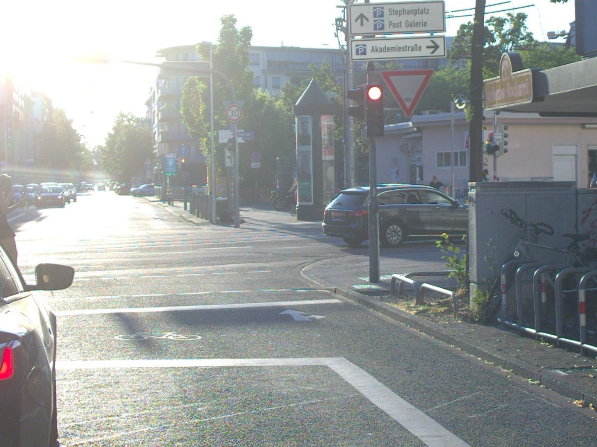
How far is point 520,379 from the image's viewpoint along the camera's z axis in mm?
11664

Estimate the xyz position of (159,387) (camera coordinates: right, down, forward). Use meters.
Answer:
(-1.07, 1.26, 10.98)

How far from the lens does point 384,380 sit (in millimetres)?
11391

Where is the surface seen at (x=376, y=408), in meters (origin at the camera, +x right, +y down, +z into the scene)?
(0.56, 1.32, 10.17)

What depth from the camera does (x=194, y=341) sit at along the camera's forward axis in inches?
562

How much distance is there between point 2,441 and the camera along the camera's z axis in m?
4.76

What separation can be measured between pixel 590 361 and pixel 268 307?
283 inches

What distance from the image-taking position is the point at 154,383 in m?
11.2

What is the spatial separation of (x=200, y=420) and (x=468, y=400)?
6.88 feet

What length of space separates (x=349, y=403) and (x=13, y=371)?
5.37 m

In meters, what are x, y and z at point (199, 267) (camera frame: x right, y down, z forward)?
(-1.86, 0.82, 26.82)

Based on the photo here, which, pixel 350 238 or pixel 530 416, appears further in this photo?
pixel 350 238

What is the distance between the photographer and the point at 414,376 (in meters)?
11.7

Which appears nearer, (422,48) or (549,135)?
(422,48)

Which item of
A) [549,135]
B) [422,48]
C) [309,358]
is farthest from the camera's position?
[549,135]

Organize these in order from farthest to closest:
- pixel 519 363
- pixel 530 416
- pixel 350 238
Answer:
pixel 350 238 → pixel 519 363 → pixel 530 416

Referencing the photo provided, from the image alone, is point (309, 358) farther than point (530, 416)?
Yes

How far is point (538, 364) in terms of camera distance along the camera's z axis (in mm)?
11944

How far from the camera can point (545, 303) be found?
518 inches

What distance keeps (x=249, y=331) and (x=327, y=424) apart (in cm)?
591

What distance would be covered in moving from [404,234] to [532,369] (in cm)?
2132

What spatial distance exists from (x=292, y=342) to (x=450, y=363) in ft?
7.17

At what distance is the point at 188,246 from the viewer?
33.9m
